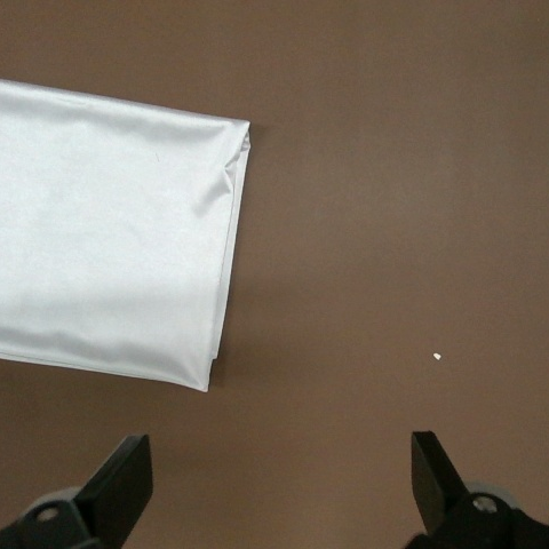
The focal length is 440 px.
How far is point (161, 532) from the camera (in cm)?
61.0
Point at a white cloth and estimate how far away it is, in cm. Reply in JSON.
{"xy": [92, 206], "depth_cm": 56.6}
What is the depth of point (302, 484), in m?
0.611
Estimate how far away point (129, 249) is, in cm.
57.2
